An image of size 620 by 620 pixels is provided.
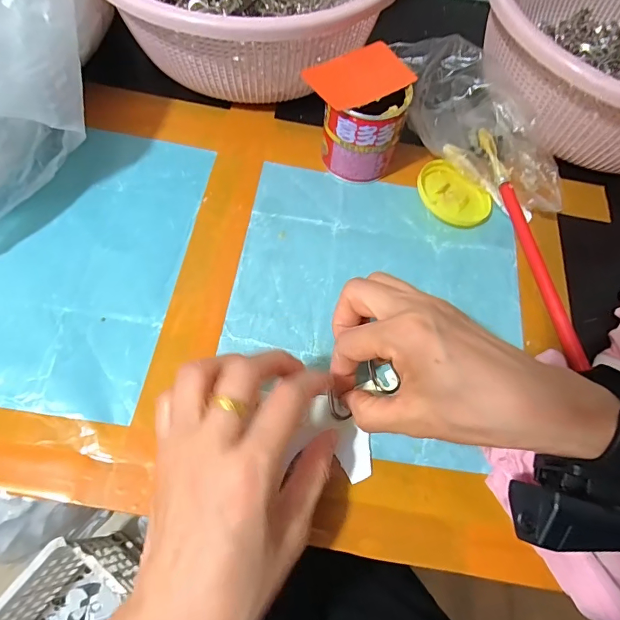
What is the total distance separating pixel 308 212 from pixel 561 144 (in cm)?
23.1

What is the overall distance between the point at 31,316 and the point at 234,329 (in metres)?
0.140

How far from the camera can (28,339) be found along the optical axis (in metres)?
0.279

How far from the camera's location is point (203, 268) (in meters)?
0.316

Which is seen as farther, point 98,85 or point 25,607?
point 25,607

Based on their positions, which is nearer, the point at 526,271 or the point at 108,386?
the point at 108,386

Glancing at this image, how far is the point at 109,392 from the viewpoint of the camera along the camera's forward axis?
0.890 ft

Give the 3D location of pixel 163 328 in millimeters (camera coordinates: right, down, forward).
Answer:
(-105, 13, 293)

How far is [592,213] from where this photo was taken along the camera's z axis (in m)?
0.377

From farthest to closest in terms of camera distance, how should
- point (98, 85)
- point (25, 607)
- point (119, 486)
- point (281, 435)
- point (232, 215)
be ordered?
point (25, 607) > point (98, 85) > point (232, 215) > point (119, 486) > point (281, 435)

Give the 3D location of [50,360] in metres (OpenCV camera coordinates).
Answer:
(-0.174, 0.034, 0.275)

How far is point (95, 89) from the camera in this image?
387 millimetres

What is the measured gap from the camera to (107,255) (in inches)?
12.26

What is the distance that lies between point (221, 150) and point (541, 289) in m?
0.293

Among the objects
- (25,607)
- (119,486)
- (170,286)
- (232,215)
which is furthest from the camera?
(25,607)

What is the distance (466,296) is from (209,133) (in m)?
0.267

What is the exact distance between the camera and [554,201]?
34.0cm

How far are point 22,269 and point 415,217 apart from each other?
311 millimetres

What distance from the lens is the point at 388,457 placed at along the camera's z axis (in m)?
0.267

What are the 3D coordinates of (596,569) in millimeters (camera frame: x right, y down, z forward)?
(167, 151, 239)

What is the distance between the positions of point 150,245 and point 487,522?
0.304 meters

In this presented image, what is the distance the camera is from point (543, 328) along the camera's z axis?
31.5 centimetres

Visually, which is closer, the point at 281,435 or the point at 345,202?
the point at 281,435
